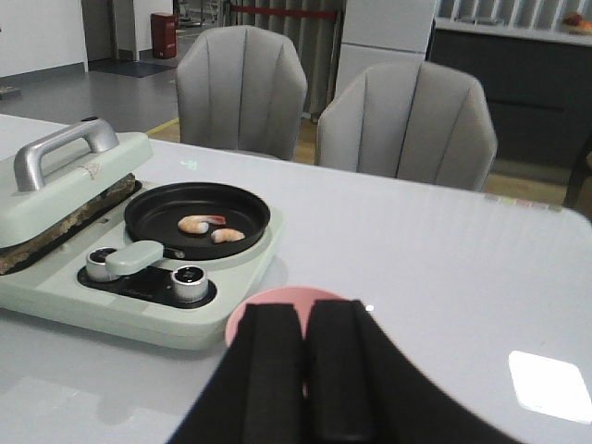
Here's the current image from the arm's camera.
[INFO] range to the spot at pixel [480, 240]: 27.8 inches
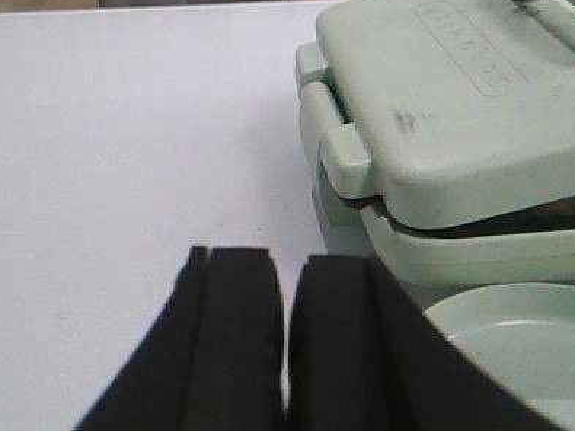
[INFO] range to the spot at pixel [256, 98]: 25.3 inches
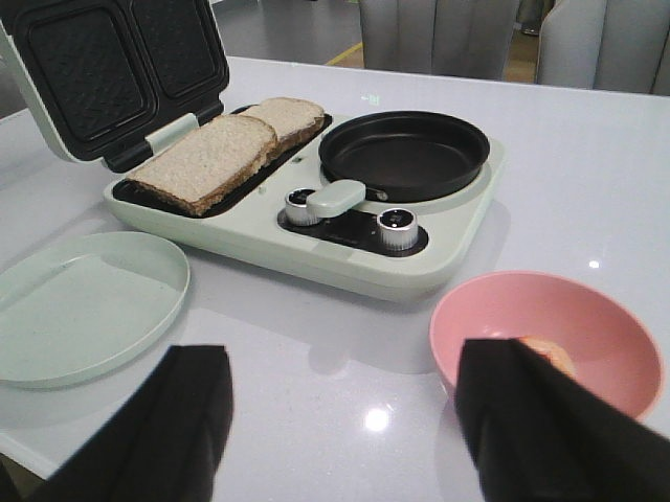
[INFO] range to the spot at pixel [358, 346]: 15.8 inches
